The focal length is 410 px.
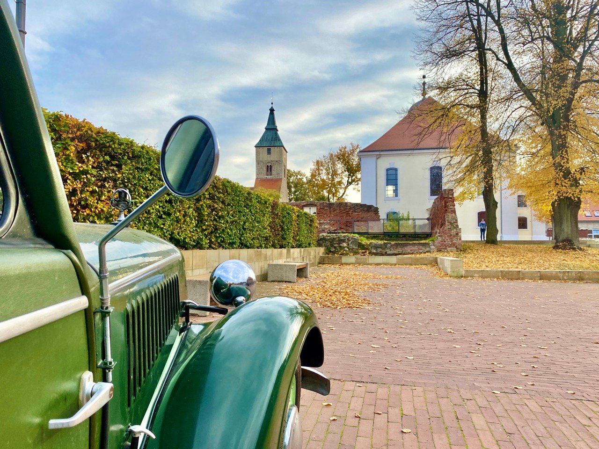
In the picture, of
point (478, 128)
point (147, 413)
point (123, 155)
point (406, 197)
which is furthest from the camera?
point (406, 197)

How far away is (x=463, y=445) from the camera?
2.80m

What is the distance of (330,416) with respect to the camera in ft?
10.8

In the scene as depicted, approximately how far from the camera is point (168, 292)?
204cm

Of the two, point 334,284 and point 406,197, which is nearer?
point 334,284

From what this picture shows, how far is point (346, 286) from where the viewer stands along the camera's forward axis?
11.0m

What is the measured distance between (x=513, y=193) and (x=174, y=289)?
2483cm

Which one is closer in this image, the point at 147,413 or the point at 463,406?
the point at 147,413

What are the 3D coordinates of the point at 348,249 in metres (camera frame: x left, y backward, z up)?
(-2.64, -21.73, -1.36)

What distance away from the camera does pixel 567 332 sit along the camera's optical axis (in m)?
6.00

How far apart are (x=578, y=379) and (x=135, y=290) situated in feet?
14.8

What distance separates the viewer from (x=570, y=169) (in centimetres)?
1781

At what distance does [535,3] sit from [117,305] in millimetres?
22685

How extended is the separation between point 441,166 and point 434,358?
33.5 meters

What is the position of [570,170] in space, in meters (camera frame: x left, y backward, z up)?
(-11.88, -17.81, 2.39)

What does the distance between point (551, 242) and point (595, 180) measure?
29.3ft

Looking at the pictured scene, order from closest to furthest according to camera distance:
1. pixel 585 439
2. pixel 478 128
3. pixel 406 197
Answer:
pixel 585 439
pixel 478 128
pixel 406 197

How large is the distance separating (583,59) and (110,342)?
21711mm

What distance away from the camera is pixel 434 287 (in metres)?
11.0

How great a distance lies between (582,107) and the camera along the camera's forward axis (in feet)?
58.7

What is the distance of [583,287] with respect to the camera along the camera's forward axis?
11.0 m

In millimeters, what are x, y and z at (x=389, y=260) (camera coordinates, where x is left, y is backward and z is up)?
(-4290, -19469, -1736)

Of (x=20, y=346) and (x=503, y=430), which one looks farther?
(x=503, y=430)
